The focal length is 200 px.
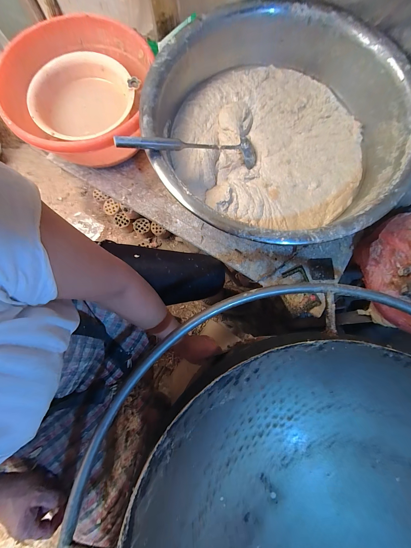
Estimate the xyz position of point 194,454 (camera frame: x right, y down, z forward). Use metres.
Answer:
(-0.016, 0.268, 0.282)

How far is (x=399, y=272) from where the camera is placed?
480mm

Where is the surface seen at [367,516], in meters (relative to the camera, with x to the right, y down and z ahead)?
(0.230, 0.345, 0.259)

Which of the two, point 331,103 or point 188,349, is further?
point 331,103

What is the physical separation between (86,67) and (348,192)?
0.798 metres

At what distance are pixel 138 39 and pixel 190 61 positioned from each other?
141mm

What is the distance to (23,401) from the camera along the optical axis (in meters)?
0.192

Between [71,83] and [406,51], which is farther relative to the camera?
[71,83]

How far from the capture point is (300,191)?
1.718 ft

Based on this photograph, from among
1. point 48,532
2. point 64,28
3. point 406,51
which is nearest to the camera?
point 48,532

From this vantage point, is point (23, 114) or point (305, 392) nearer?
point (305, 392)

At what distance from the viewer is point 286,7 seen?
1.715 feet

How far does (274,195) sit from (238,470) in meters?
0.552

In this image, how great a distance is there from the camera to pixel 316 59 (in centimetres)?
58.1

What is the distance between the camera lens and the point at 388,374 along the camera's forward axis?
0.307 m

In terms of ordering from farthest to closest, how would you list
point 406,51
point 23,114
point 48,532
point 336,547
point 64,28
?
point 23,114 > point 64,28 > point 406,51 > point 48,532 > point 336,547

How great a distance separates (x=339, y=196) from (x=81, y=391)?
0.725m

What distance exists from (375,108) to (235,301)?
603 millimetres

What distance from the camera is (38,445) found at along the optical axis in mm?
361

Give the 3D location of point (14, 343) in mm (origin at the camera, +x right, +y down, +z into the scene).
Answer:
(-163, 61, 175)

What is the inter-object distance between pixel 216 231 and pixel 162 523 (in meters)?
0.570

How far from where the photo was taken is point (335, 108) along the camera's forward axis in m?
0.577

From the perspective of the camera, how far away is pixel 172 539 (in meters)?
0.256
